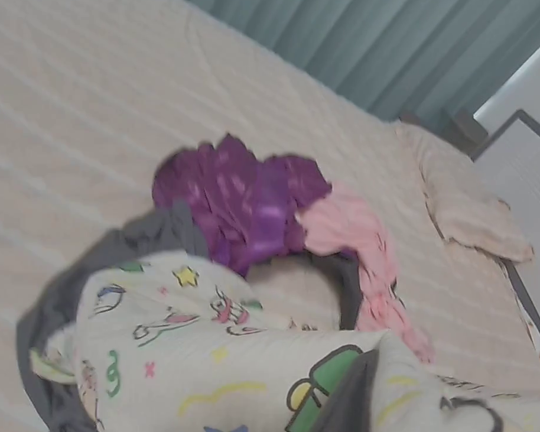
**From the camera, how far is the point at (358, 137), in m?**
Somewhere near 0.934 m.

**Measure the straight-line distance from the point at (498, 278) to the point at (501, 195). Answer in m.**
Best guess: 0.411 m.

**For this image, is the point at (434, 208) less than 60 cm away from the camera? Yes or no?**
no

